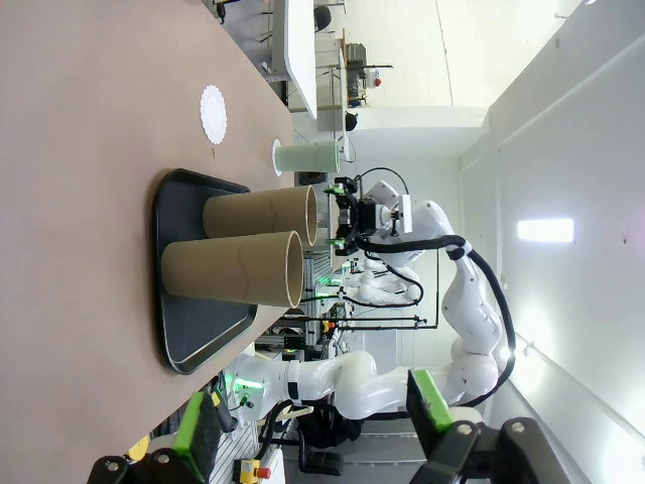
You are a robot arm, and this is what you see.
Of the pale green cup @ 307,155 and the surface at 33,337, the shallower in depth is the surface at 33,337.
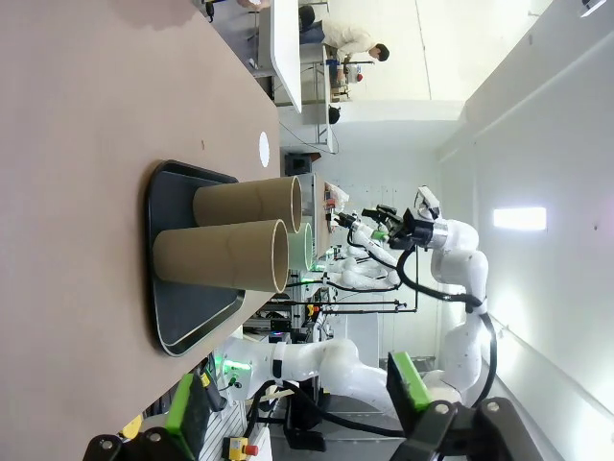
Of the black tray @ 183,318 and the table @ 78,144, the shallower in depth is the table.
